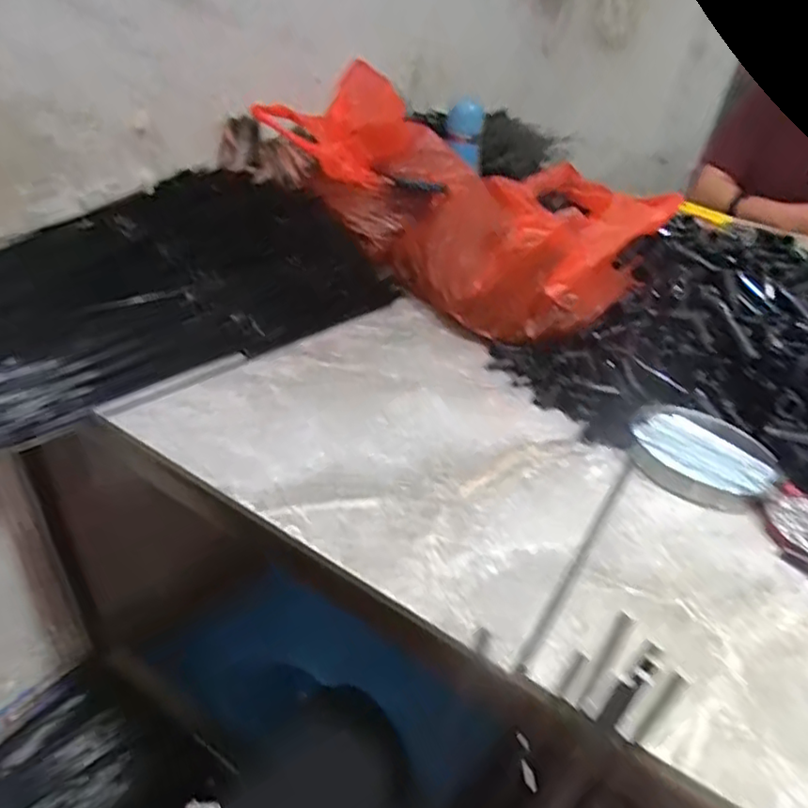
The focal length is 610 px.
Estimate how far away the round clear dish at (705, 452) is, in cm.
59.0
